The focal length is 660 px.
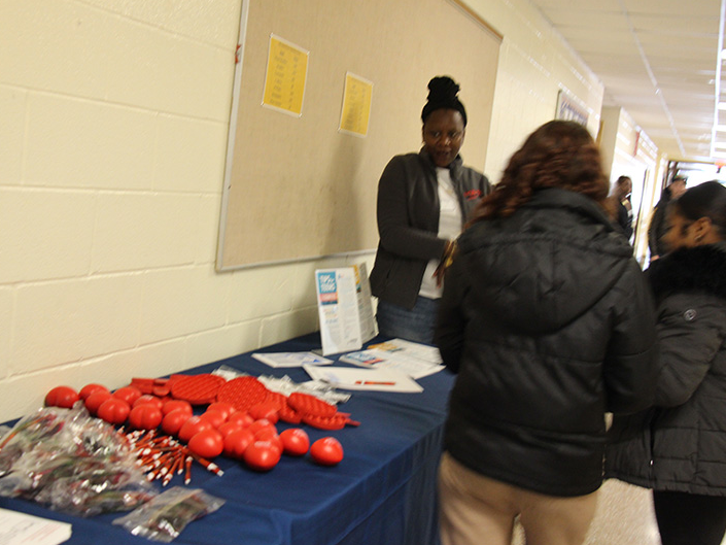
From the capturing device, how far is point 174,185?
1853 millimetres

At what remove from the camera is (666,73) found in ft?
21.1

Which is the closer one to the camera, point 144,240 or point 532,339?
point 532,339

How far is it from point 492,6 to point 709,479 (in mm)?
3105

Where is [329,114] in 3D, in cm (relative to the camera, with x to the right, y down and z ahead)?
(-13, -60, 250)

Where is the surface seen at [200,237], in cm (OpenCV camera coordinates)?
(-49, -10, 198)

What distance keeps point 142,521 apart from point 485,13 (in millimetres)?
3434

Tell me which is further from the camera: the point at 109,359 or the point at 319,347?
the point at 319,347

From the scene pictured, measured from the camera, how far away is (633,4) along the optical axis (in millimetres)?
4414

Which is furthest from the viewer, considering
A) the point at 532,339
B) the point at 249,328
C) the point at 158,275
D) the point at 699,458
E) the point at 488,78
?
the point at 488,78

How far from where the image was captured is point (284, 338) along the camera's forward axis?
8.21ft

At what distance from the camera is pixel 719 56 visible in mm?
5461

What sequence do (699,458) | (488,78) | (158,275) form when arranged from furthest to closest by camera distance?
(488,78) > (158,275) > (699,458)

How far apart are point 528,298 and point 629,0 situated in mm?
3920

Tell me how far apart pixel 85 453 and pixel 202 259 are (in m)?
0.83

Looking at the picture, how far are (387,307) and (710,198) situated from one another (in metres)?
1.33

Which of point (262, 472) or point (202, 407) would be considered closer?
point (262, 472)

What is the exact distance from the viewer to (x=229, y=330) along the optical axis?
2.18m

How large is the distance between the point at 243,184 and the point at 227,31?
1.51 feet

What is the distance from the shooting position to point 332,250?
8.91ft

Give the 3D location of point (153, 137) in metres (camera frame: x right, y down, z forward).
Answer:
(-0.55, -0.36, 1.76)

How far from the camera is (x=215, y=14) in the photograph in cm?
187

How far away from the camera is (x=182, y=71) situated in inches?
71.0
